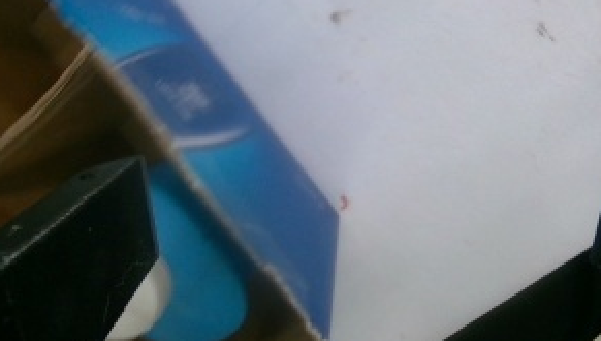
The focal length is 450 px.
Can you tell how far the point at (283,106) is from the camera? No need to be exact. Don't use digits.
Three hundred thirty millimetres.
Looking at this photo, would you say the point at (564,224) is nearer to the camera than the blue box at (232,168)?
No.
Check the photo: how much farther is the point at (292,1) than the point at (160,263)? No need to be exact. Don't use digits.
One hundred thirty-one millimetres.
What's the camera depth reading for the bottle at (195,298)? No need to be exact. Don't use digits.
One hundred ninety-one millimetres.
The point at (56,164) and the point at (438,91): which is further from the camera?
The point at (438,91).
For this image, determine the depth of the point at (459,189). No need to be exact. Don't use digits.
Three hundred thirty-four millimetres.
